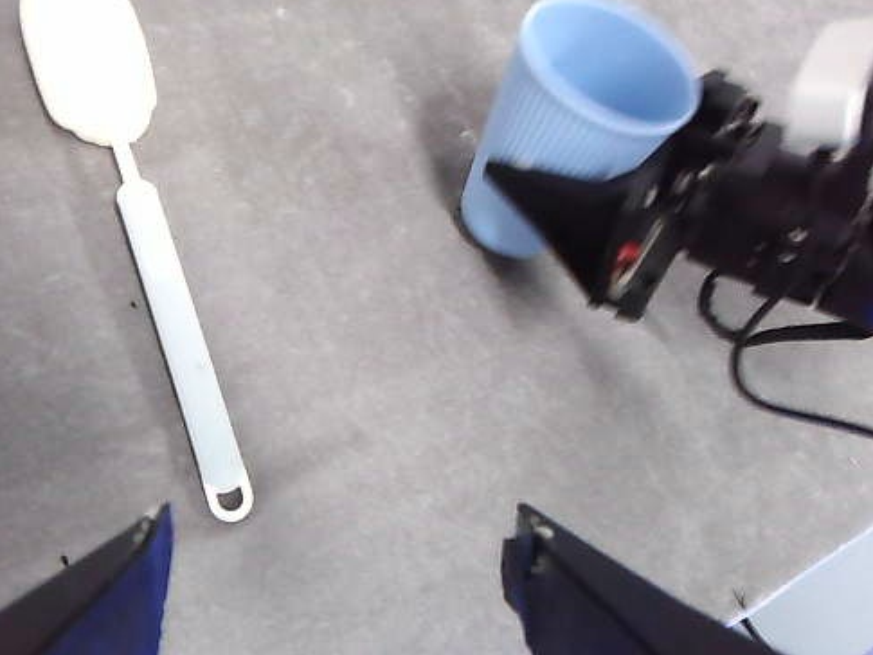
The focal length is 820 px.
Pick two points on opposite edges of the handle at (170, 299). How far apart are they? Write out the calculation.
Real size ≈ 16.9 cm
Endpoints: (134, 180), (237, 521)
Apparent size = √((237 - 134)² + (521 - 180)²) = 356 px
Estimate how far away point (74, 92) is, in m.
0.386
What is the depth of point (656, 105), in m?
0.383
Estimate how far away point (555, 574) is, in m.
0.110
